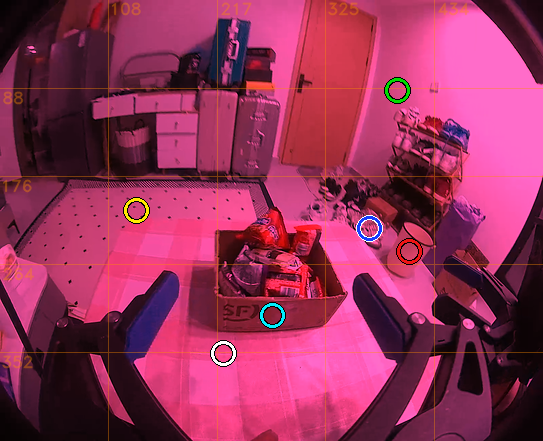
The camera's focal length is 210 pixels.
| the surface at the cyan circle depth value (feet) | 1.1 |
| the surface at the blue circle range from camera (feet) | 6.7 |
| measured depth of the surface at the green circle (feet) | 7.9 |
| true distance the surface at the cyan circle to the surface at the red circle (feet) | 5.2 |
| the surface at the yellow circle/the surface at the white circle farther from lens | surface at the yellow circle |
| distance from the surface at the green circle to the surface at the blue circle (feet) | 7.7 |
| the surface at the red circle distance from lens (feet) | 4.7 |
